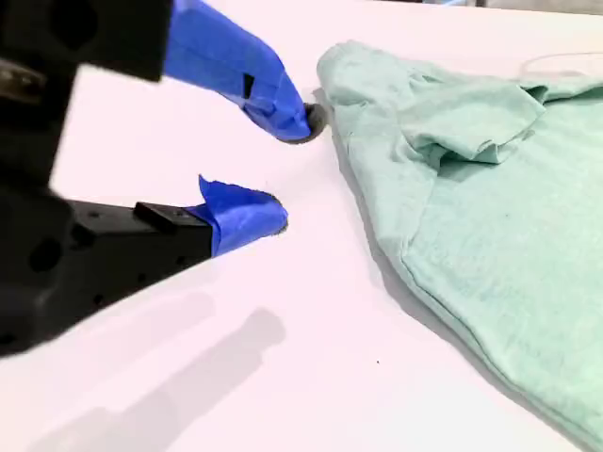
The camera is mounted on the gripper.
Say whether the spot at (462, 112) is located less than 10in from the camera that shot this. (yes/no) yes
